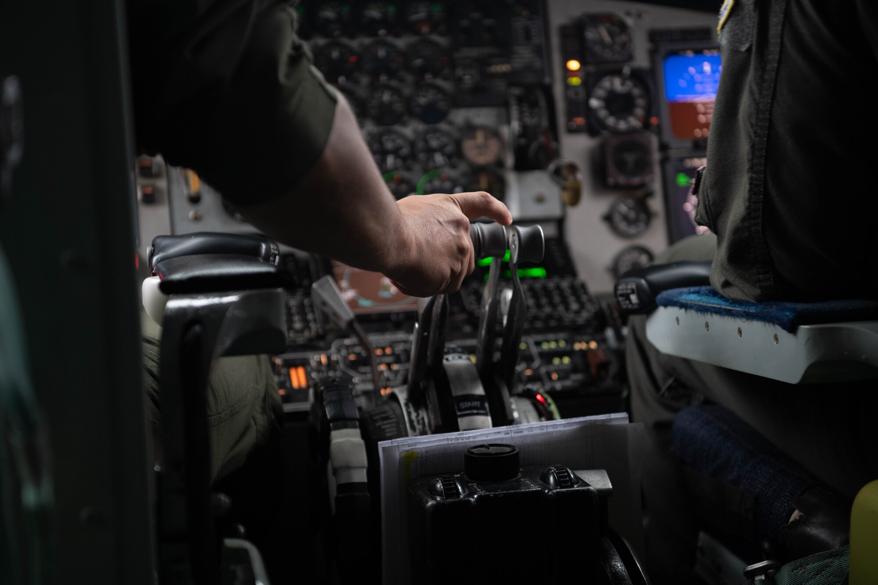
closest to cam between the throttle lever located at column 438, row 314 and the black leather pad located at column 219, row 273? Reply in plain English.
The throttle lever located at column 438, row 314 and the black leather pad located at column 219, row 273 differ in depth, and the closer of them is the black leather pad.
